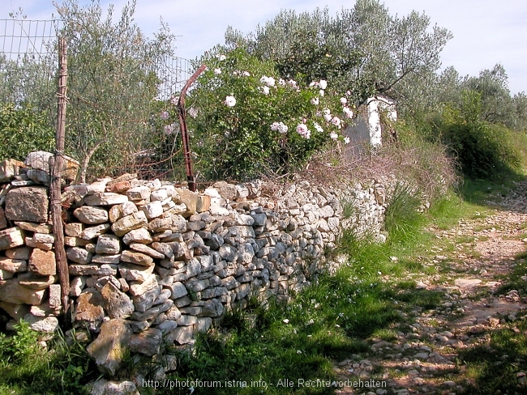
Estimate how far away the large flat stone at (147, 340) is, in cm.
411.7
